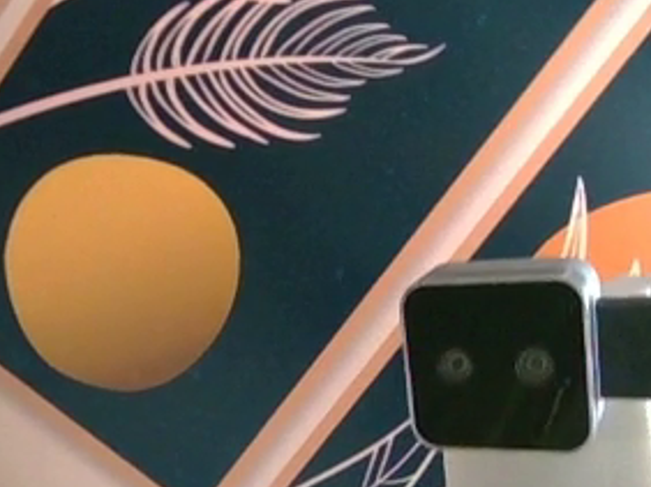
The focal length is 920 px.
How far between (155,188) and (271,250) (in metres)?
0.096

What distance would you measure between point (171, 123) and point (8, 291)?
7.01 inches

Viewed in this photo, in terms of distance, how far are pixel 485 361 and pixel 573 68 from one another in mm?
482

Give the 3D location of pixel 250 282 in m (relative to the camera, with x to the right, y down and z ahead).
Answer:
(-0.056, 0.029, 0.669)

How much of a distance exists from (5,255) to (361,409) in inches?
11.43

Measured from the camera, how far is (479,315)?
0.706 feet

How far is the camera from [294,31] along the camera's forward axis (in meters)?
0.657

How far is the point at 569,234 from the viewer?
2.178ft

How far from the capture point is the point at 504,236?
66.4 cm

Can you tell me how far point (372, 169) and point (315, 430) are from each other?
0.195 metres

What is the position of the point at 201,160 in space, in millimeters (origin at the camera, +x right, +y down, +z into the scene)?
(-90, -60, 663)

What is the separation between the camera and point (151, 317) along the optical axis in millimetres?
671

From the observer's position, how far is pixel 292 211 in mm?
665

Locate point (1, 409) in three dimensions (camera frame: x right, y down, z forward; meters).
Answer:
(-0.250, 0.128, 0.675)

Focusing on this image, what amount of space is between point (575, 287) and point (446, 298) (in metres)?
0.029

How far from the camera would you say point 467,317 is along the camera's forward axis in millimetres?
216

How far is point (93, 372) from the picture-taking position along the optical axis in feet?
2.212

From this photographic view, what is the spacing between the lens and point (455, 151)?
0.661 metres
